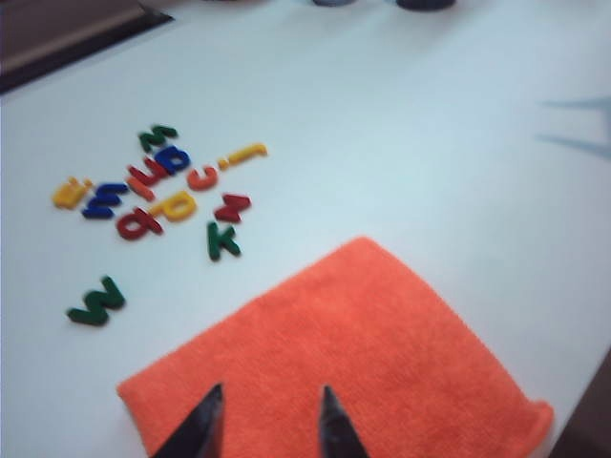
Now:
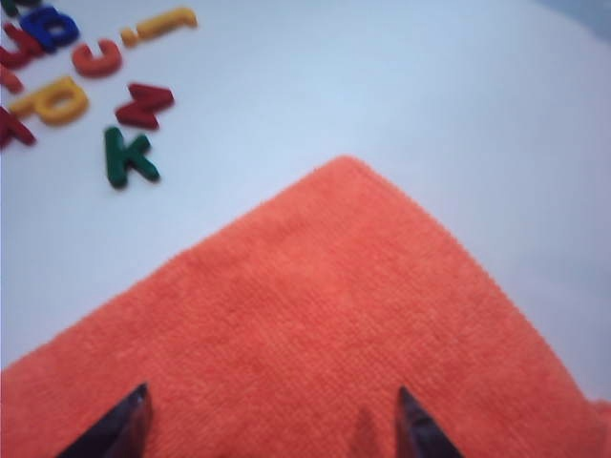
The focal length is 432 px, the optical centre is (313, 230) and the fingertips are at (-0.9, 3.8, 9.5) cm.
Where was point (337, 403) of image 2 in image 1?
[348, 385]
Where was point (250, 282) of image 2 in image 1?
[297, 315]
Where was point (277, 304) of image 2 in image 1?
[313, 328]
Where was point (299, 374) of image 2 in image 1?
[326, 369]
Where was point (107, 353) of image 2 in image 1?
[210, 356]
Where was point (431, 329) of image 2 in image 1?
[410, 342]
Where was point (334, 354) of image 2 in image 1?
[348, 357]
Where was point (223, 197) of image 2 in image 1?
[281, 265]
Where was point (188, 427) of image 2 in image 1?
[257, 402]
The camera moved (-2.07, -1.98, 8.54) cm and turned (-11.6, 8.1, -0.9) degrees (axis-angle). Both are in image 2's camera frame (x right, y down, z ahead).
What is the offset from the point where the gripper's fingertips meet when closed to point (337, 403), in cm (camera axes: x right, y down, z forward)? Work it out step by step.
Match in image 1: (348, 385)
Lens distortion: small
Without the rotation = (348, 385) rotated by (11.6, -8.1, 0.9) degrees = (285, 292)
Parallax in y = 292 - 403 = -111 px
Pixels from centre = 292 - 230 = 62 px
Depth = (focal length * move down - pixels from centre * move ahead) / parallax = (432 * (-1.98) - 62 * 8.54) / (-111) = (-855.36 - 529.48) / (-111) = -1384.84 / (-111) = 12.5 cm
Right of the camera = (x - centre x) * depth / focal length = (337 - 313) * 12.5 / 432 = 0.7 cm
Down from the camera = (y - centre y) * depth / focal length = (403 - 230) * 12.5 / 432 = 5.0 cm
From the fingertips = (right, down, depth) - fingertips = (0.7, 5.0, 12.5) - (-0.9, 3.8, 9.5) = (1.6, 1.2, 3.0) cm
Between the fingers? no
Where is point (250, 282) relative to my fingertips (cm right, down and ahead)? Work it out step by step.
Match in image 1: (297, 315)
Lens distortion: small
Without the rotation = (297, 315) rotated by (11.6, -8.1, 0.9) degrees = (235, 226)
Parallax in y = 226 - 282 = -56 px
Pixels from centre = 226 - 230 = -4 px
Depth = (focal length * move down - pixels from centre * move ahead) / parallax = (432 * (-1.98) - (-4) * 8.54) / (-56) = (-855.36 - (-34.16)) / (-56) = -821.2 / (-56) = 14.7 cm
Right of the camera = (x - centre x) * depth / focal length = (250 - 313) * 14.7 / 432 = -2.1 cm
Down from the camera = (y - centre y) * depth / focal length = (282 - 230) * 14.7 / 432 = 1.8 cm
From the fingertips = (right, down, depth) - fingertips = (-2.1, 1.8, 14.7) - (-0.9, 3.8, 9.5) = (-1.2, -2.0, 5.2) cm
Between the fingers? no
